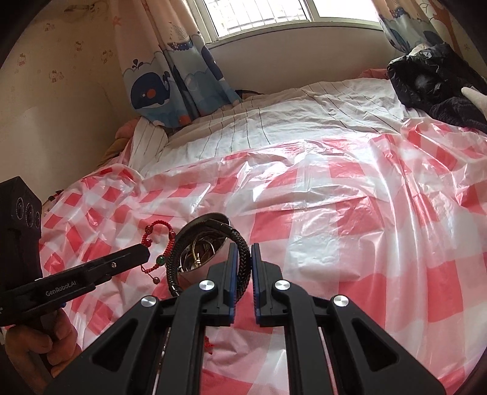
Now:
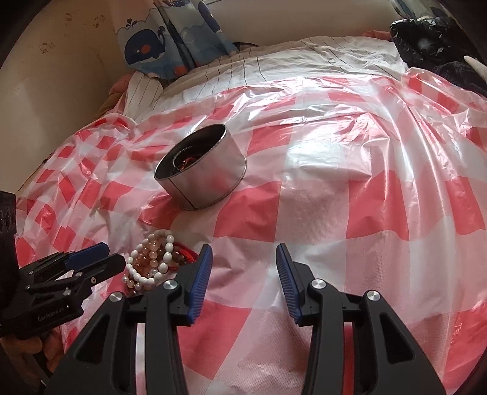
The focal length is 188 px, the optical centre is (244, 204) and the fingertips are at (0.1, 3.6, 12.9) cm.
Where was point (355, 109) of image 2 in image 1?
[354, 192]
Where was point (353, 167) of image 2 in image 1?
[345, 268]
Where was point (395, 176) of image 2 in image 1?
[382, 278]
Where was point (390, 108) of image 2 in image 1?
[389, 182]
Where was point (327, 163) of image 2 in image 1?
[322, 262]
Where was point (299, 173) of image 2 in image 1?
[297, 275]
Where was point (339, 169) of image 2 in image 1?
[332, 270]
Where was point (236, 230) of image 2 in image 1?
[240, 323]
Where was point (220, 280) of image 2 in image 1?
[227, 360]
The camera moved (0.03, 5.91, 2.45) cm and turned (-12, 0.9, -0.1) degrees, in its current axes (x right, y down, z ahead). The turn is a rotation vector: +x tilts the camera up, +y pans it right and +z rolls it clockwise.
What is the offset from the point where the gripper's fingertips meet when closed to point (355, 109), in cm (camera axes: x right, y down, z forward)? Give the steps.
Same point in image 1: (354, 192)
Lens distortion: too large to triangulate
Estimated depth ≈ 18.9 cm
Right of the camera ≈ 14.3 cm
Down from the camera ≈ -12.3 cm
From the fingertips = (right, down, depth) − fingertips = (14.3, -12.3, 18.9) − (0.1, 3.6, 12.9) = (14.2, -15.9, 6.0) cm
Between the fingers? no
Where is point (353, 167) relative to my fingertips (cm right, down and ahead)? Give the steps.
Same point in image 1: (345, 268)
Lens distortion: too large to triangulate
Estimated depth ≈ 14.2 cm
Right of the camera ≈ 9.4 cm
Down from the camera ≈ -3.2 cm
From the fingertips = (right, down, depth) − fingertips = (9.4, -3.2, 14.2) − (0.1, 3.6, 12.9) = (9.3, -6.8, 1.3) cm
Between the fingers? no
